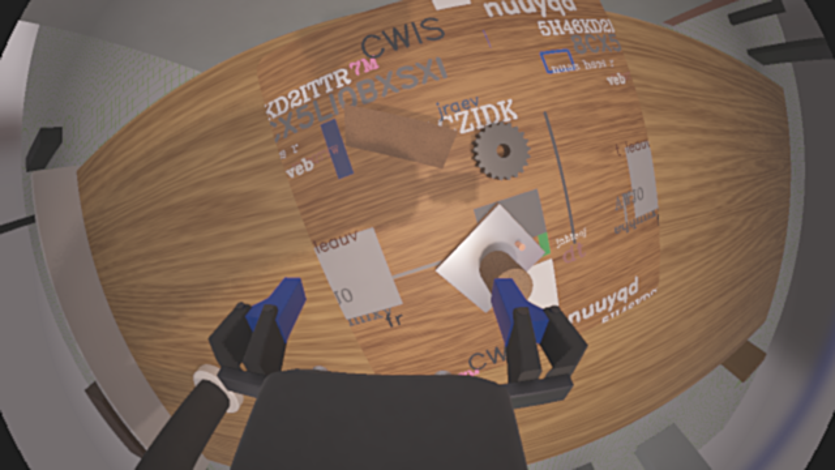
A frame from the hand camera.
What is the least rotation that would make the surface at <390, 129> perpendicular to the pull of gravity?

~52°

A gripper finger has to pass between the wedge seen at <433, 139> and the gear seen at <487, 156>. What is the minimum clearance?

~2.0cm

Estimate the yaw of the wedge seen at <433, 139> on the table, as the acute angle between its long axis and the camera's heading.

~72°

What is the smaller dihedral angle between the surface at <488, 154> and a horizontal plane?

~0°

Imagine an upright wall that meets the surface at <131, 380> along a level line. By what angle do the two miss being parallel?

~0°

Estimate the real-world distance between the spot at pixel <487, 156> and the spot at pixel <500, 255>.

~9.3cm

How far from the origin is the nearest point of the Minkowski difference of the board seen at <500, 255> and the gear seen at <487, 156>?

~2.3cm

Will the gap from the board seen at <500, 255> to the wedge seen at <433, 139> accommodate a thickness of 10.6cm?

no

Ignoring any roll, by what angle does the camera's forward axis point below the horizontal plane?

~76°

